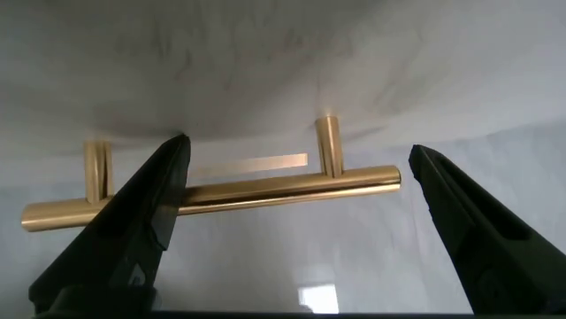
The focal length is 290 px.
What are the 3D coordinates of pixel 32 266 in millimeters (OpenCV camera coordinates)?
(-411, 176, 470)

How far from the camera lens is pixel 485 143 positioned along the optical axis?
0.497 m

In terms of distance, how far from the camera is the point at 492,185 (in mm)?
488

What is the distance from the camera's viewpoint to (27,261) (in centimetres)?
47.0

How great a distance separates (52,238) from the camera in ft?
1.550

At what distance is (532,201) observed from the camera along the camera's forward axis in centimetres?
48.5

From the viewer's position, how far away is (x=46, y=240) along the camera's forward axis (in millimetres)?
471

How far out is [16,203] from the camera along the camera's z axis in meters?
0.475

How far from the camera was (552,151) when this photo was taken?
0.499m

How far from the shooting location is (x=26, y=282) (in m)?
0.468
